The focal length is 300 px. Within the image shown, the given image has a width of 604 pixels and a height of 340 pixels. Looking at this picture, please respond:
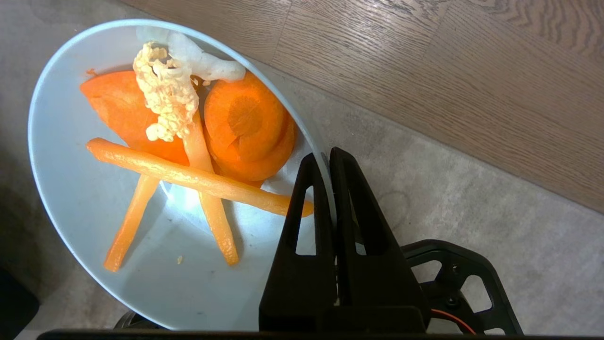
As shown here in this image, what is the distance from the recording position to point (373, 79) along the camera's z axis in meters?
0.69

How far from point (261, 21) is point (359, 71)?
9.65 inches

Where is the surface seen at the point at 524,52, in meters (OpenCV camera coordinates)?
(0.467, -0.251, 0.635)

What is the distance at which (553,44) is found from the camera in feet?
2.05

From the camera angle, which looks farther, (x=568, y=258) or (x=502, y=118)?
(x=568, y=258)

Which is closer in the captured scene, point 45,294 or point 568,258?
point 568,258

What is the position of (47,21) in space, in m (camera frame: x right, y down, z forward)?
(-0.622, -0.365, 0.731)

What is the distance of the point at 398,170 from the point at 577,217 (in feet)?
1.49

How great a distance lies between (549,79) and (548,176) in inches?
8.99

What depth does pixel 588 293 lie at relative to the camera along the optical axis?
0.80 metres

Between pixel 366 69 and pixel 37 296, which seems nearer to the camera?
pixel 366 69

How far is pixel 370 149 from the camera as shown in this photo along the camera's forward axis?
74.1 cm

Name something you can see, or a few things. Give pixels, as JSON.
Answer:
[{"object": "scraps", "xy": [246, 123]}, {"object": "pale-blue dish", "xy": [71, 188]}]

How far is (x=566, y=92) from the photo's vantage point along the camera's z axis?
651 mm

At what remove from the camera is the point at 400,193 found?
30.25 inches

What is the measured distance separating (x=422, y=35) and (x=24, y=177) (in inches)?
45.08

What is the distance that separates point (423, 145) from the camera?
2.376ft

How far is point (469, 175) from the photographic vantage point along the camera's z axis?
28.97 inches
